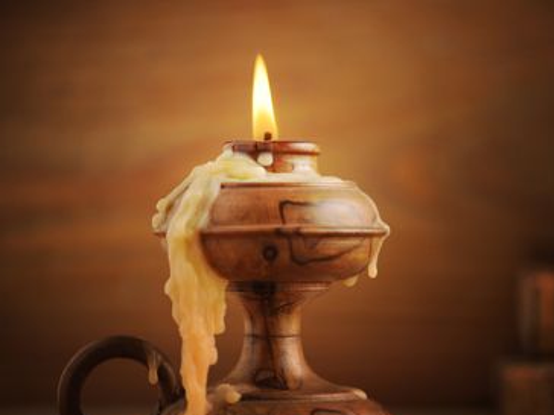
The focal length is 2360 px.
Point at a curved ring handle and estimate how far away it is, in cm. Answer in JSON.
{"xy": [85, 368], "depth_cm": 89.1}
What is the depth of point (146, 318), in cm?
120.6
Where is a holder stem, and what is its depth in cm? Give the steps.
Position in the image: (277, 344)
Edges: (265, 283), (289, 397)
Size in pixels = √((289 − 265)² + (397 − 283)²) = 116 px
True size ≈ 4.3 cm
Depth = focal length × true size ÷ size in pixels = 2360 × 4.3 ÷ 116 = 87.5 cm
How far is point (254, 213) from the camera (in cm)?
85.3
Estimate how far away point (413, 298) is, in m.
1.214
